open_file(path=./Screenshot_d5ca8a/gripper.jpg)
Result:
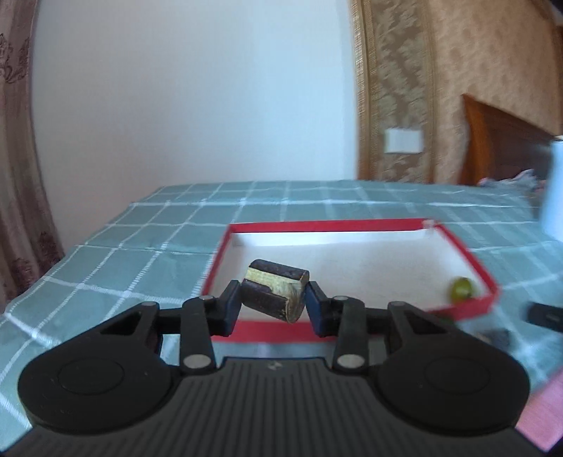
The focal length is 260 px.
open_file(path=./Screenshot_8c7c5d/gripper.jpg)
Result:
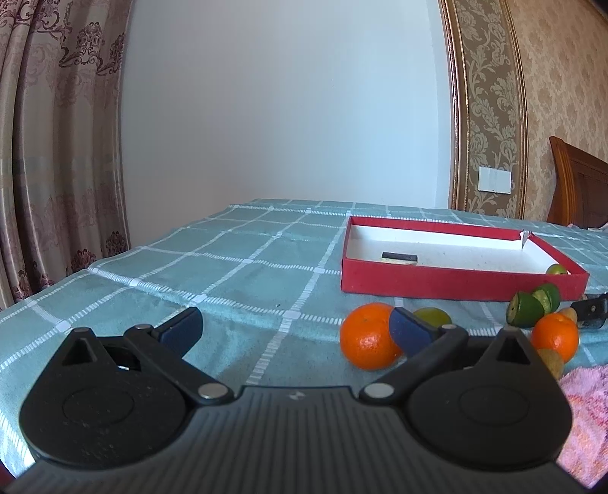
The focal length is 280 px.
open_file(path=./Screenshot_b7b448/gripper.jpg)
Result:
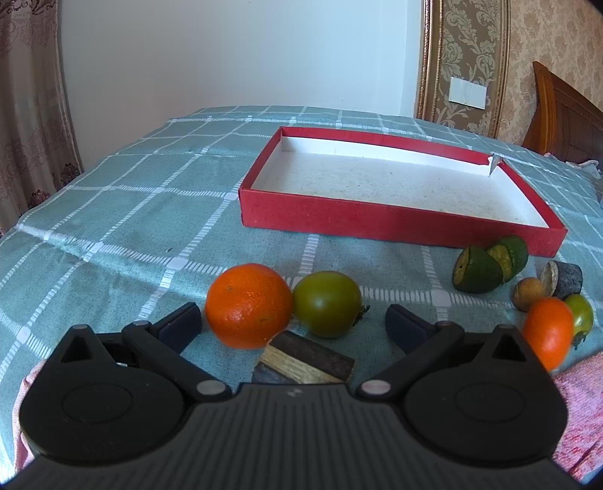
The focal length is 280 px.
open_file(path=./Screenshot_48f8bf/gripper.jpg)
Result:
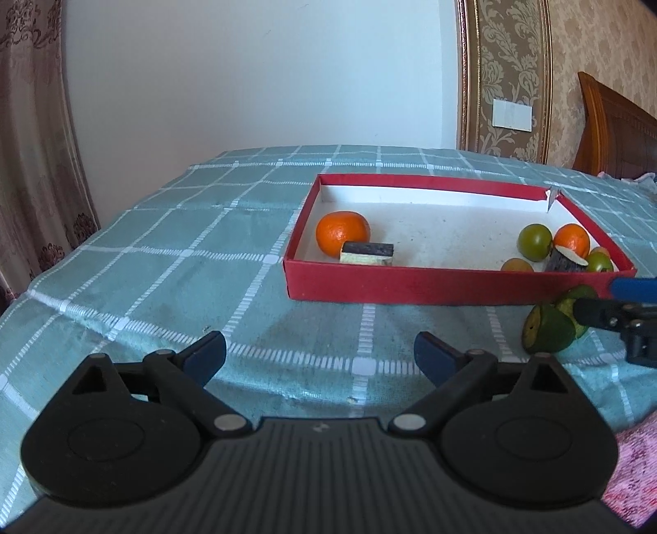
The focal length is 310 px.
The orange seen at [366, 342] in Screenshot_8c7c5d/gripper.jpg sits 152 millimetres from the camera.
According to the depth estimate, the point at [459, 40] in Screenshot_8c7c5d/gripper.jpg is 710 millimetres from the camera.
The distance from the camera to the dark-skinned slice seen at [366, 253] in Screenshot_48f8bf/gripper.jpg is 199 millimetres.
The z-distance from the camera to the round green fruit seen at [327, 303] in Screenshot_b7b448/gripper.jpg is 129 millimetres.
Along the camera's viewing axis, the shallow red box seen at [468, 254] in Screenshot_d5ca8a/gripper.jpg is 269 millimetres out.
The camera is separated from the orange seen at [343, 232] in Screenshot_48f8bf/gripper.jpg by 231 millimetres.
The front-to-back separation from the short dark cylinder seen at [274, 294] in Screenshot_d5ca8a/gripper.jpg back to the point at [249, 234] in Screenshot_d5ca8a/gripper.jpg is 236 millimetres.
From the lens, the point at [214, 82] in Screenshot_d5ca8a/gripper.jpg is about 766 millimetres away.
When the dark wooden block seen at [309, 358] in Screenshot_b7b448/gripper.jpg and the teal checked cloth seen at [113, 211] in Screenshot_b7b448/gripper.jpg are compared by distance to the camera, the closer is the dark wooden block.
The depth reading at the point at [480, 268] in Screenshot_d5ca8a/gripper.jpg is 241 millimetres.
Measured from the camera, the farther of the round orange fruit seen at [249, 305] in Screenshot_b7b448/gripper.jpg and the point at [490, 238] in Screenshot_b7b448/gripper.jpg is the point at [490, 238] in Screenshot_b7b448/gripper.jpg.
